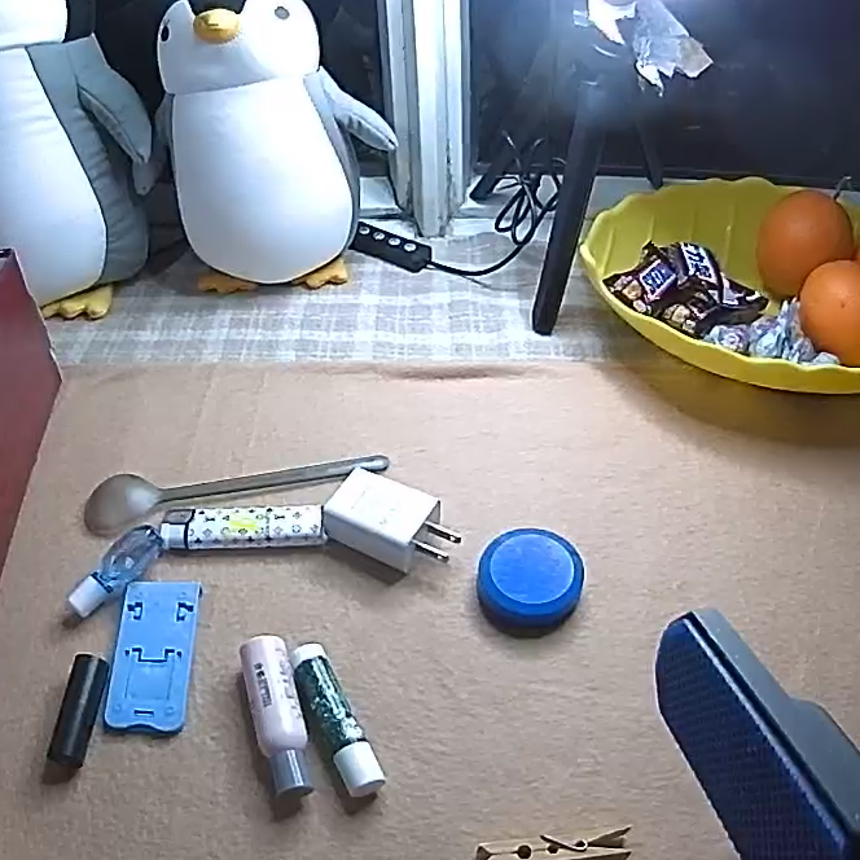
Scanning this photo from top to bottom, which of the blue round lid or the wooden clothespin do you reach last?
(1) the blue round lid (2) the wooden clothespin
2
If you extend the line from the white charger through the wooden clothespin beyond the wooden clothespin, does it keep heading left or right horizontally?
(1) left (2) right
2
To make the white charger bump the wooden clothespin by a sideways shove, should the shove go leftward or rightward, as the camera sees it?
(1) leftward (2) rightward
2
